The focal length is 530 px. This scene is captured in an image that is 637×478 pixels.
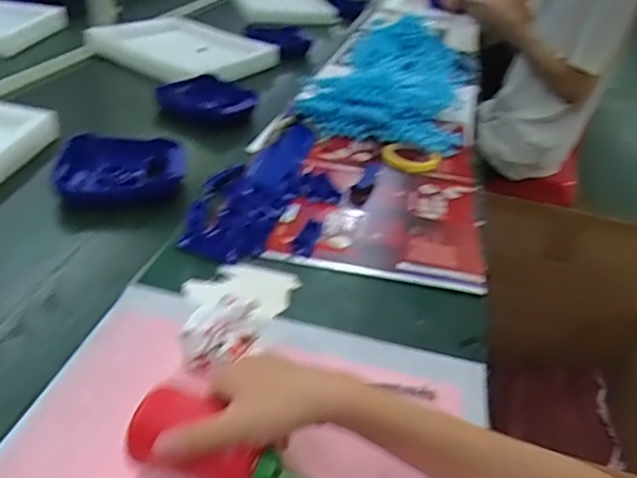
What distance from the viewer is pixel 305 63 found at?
1402 mm

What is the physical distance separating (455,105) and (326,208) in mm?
483

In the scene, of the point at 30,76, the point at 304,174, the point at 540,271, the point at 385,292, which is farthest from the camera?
the point at 30,76

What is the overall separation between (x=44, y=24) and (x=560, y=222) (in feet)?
4.528

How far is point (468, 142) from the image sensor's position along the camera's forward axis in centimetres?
106.2

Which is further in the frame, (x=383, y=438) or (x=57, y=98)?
(x=57, y=98)

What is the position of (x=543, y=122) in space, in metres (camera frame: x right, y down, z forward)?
(0.625, -0.323, 1.481)

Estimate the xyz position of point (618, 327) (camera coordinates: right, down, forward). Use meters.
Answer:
(0.708, 0.210, 1.260)

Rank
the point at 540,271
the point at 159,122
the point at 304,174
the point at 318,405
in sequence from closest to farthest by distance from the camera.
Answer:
the point at 318,405 → the point at 304,174 → the point at 159,122 → the point at 540,271

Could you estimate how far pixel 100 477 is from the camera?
426 mm

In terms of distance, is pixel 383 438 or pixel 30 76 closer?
pixel 383 438

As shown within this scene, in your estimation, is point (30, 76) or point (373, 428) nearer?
point (373, 428)

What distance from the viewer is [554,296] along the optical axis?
4.142 feet

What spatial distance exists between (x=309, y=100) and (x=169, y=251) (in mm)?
510

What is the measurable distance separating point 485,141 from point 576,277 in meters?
0.428

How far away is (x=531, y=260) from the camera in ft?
3.997

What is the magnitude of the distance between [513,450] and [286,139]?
70.3cm

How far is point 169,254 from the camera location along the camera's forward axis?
66.4cm

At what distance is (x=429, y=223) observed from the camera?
2.598 feet

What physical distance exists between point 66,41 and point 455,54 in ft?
3.487

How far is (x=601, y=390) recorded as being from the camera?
4.126ft

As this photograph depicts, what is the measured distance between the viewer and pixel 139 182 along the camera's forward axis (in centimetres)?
78.3

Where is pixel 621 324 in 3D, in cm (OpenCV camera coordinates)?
(71.2, 20.1, 125.1)
